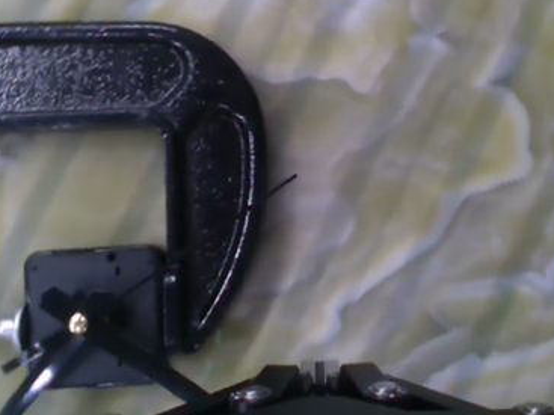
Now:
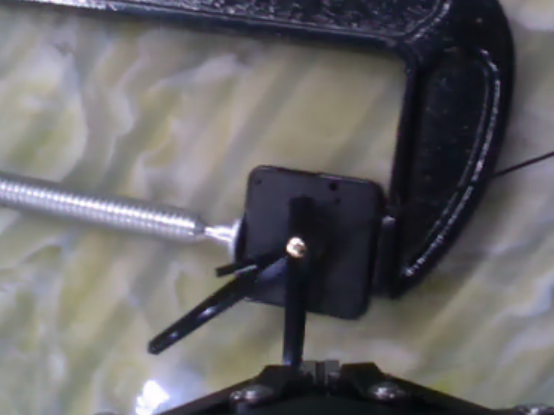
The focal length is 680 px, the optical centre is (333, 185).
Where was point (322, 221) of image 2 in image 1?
[104, 293]
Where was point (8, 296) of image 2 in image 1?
out of view
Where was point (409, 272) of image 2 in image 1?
[200, 324]
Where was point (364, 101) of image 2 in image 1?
[135, 172]
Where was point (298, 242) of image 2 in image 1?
[79, 318]
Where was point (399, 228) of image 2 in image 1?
[183, 284]
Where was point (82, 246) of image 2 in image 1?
out of view
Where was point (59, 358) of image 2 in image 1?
out of view
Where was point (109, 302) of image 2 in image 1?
out of view
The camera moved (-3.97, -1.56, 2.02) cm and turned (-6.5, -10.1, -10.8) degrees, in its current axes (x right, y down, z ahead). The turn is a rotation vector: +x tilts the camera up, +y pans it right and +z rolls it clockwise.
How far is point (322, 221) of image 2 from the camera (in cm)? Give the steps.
In image 1: (104, 293)
Lens distortion: small
Without the rotation = (104, 293) rotated by (6.5, 10.1, 10.8) degrees = (224, 181)
Disparity in x = 224 - 322 = -98 px
Pixels from centre = 224 - 333 = -109 px
Depth = (focal length · move right - pixels from centre · move ahead) / disparity = (680 · (-3.97) - (-109) · 2.02) / (-98) = (-2699.6 - (-220.18)) / (-98) = -2479.42 / (-98) = 25.3 cm
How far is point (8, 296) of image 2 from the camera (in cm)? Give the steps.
In image 1: out of view, so can't triangulate
Depth ≈ 30.9 cm
